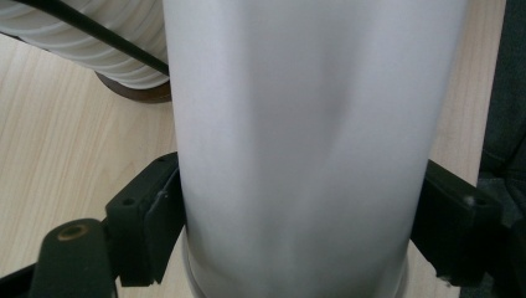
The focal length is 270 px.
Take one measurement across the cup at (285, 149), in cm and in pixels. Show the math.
Physical size ≈ 5.9 cm
Edges: (178, 149), (429, 149)
Size in pixels = 429 − 178 = 251 px
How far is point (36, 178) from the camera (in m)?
0.215
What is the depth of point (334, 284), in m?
0.061
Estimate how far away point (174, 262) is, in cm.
19.6
